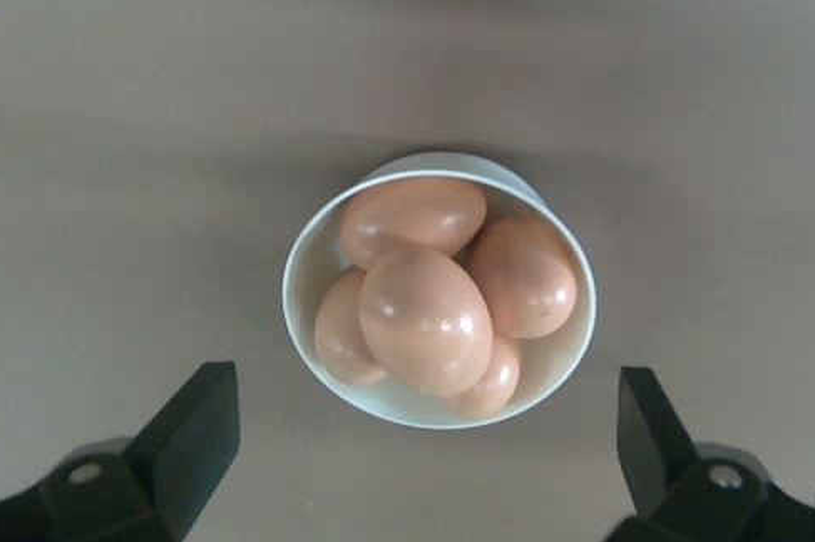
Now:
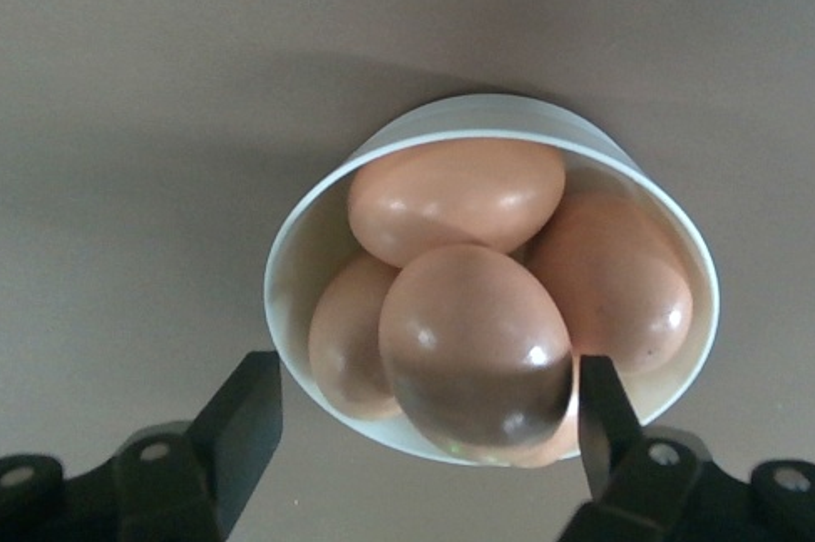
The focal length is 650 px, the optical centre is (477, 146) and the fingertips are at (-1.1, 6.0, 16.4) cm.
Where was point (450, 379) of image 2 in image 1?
[404, 340]
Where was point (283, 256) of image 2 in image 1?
[295, 269]
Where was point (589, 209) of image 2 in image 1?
[503, 225]
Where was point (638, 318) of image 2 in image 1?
[535, 294]
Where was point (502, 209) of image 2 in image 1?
[443, 224]
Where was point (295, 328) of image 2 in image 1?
[304, 324]
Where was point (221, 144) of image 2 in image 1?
[250, 195]
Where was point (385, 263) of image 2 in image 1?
[365, 270]
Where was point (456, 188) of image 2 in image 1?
[411, 210]
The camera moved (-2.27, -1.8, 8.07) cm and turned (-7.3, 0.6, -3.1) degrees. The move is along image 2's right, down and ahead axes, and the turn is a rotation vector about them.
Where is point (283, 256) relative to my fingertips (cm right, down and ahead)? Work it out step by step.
In image 1: (295, 269)
Lens distortion: small
Without the rotation = (295, 269) rotated by (7.3, -0.6, 3.1) degrees = (286, 175)
Disparity in y = 175 - 256 = -81 px
Pixels from centre = 175 - 146 = 29 px
Depth = (focal length * move down - pixels from centre * move ahead) / disparity = (650 * (-1.8) - 29 * 8.07) / (-81) = (-1170 - 234.03) / (-81) = -1404.03 / (-81) = 17.3 cm
Right of the camera = (x - centre x) * depth / focal length = (283 - 477) * 17.3 / 650 = -5.2 cm
Down from the camera = (y - centre y) * depth / focal length = (256 - 146) * 17.3 / 650 = 2.9 cm
Offset = (right, down, depth) - fingertips = (-5.2, 2.9, 17.3) - (-1.1, 6.0, 16.4) = (-4.1, -3.1, 0.9) cm
Between the fingers? no
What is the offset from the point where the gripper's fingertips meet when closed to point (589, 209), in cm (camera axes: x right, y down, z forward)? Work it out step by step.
In image 1: (503, 225)
Lens distortion: small
Without the rotation = (503, 225) rotated by (7.3, -0.6, 3.1) degrees = (494, 143)
Disparity in x = 494 - 589 = -95 px
Pixels from centre = 494 - 477 = 17 px
Depth = (focal length * move right - pixels from centre * move ahead) / disparity = (650 * (-2.27) - 17 * 8.07) / (-95) = (-1475.5 - 137.19) / (-95) = -1612.69 / (-95) = 17.0 cm
Right of the camera = (x - centre x) * depth / focal length = (589 - 477) * 17.0 / 650 = 2.9 cm
Down from the camera = (y - centre y) * depth / focal length = (209 - 146) * 17.0 / 650 = 1.6 cm
Offset = (right, down, depth) - fingertips = (2.9, 1.6, 17.0) - (-1.1, 6.0, 16.4) = (4.0, -4.4, 0.6) cm
Between the fingers? no
